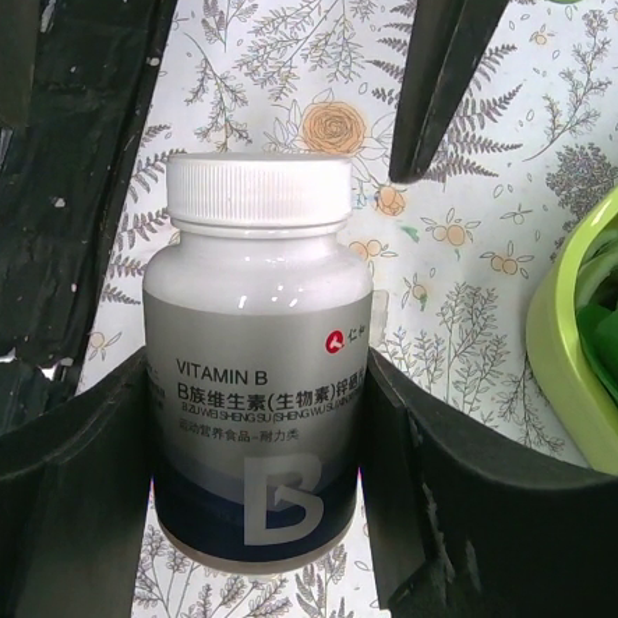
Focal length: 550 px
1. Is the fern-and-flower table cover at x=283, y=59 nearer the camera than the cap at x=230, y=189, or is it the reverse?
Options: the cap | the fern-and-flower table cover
the cap
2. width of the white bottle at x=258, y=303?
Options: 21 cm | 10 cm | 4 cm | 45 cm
4 cm
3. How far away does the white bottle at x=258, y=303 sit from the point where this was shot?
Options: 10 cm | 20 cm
10 cm
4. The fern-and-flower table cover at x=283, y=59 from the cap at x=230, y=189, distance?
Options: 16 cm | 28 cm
28 cm
